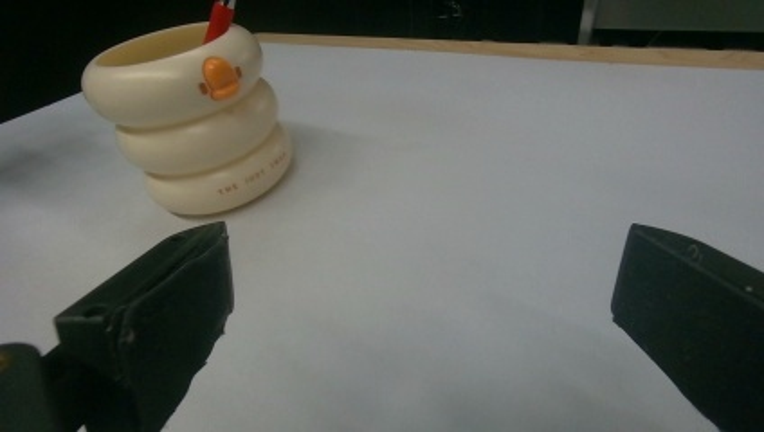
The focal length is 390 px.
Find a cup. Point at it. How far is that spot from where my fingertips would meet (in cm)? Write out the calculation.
Where the fingertips would meet: pixel (412, 238), depth ≈ 11.2 cm
Cup: pixel (179, 89), depth ≈ 20.2 cm
Forward = object depth − fingertip depth = 20.2 − 11.2 = 9.0 cm
Right of the fingertips ≈ -11.4 cm
Down from the fingertips ≈ -7.2 cm
Distance = √(forward² + right² + down²) = √(9.0² + (-11.4)² + (-7.2)²) = 16.2 cm
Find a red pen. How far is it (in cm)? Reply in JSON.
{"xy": [218, 20], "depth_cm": 23.0}
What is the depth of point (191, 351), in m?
0.070
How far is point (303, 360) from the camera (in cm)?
16.9
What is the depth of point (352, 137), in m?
0.312
